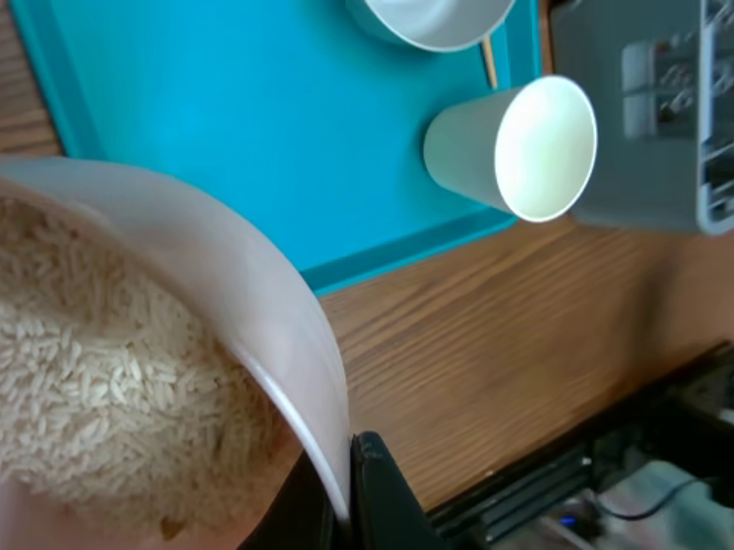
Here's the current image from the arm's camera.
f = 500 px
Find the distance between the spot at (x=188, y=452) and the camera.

The depth is 106 millimeters.

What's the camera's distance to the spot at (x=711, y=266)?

539 millimeters.

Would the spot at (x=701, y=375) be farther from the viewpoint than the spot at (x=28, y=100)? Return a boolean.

true

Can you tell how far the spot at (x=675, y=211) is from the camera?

Estimated at 345 millimeters.

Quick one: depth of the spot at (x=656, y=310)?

I'd say 513 millimeters.

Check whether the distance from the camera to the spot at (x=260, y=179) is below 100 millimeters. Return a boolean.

false

